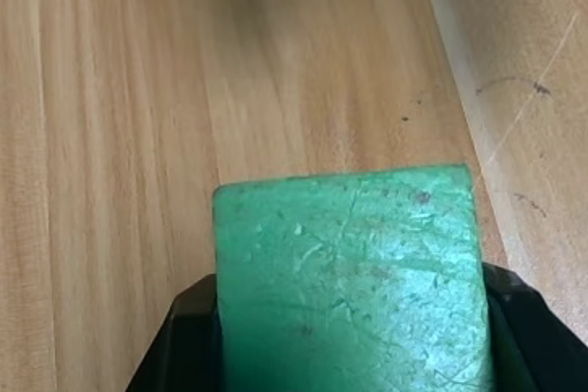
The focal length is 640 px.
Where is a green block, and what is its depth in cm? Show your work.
Location: (352, 300)
Opposite edges: (219, 317), (484, 295)
Apparent size = sqrt((484 - 219)^2 + (317 - 295)^2) = 266 px
Physical size ≈ 4.0 cm
Depth = focal length * physical size / apparent size = 640 * 4.0 / 266 = 9.6 cm
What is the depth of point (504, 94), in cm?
20.3
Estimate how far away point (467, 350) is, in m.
0.095
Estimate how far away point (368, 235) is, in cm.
9.9
